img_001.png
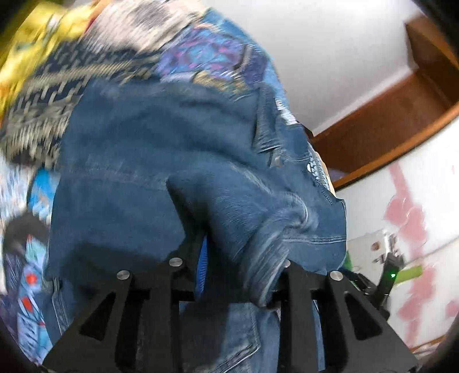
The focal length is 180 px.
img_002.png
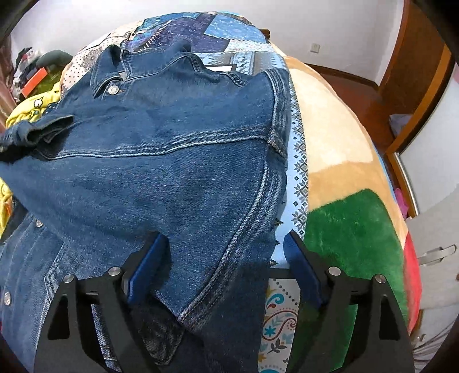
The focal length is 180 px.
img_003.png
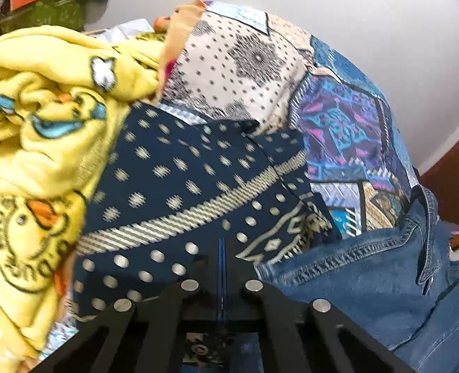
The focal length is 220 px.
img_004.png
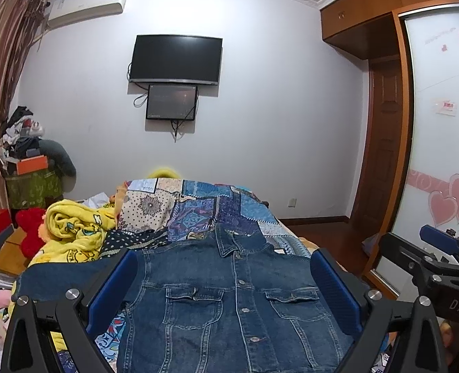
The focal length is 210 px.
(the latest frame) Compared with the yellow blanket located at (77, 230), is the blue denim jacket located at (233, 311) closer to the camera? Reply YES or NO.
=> YES
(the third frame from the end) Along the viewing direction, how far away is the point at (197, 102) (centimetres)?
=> 15.8 cm
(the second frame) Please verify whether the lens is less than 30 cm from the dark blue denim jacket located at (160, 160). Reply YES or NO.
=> YES
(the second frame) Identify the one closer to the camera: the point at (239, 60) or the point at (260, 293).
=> The point at (260, 293)
